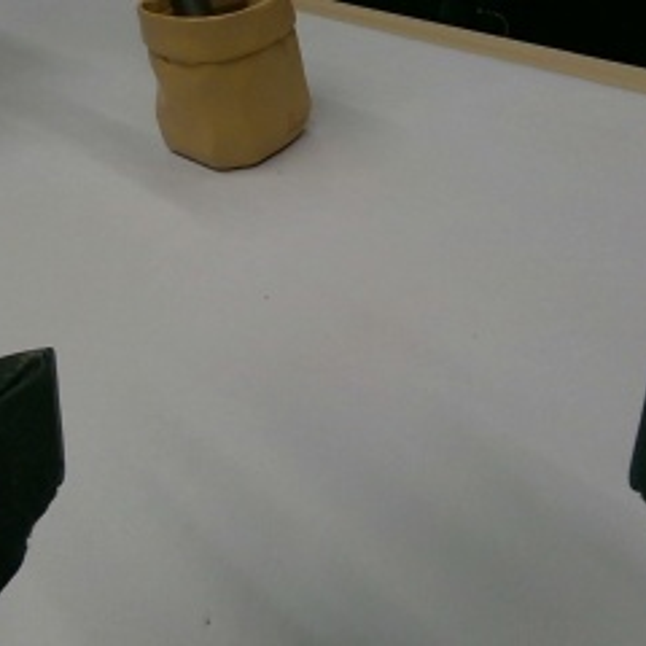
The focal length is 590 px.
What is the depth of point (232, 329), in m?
0.23
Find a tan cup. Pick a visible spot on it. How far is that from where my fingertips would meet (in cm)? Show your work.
Where the fingertips would meet: pixel (333, 357), depth ≈ 11.2 cm
Tan cup: pixel (235, 100), depth ≈ 28.7 cm
Forward = object depth - fingertip depth = 28.7 - 11.2 = 17.5 cm
Right of the fingertips ≈ -3.4 cm
Down from the fingertips ≈ -11.5 cm
Distance = √(forward² + right² + down²) = √(17.5² + (-3.4)² + (-11.5)²) = 21.2 cm
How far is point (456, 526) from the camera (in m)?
0.17
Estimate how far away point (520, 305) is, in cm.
22.7
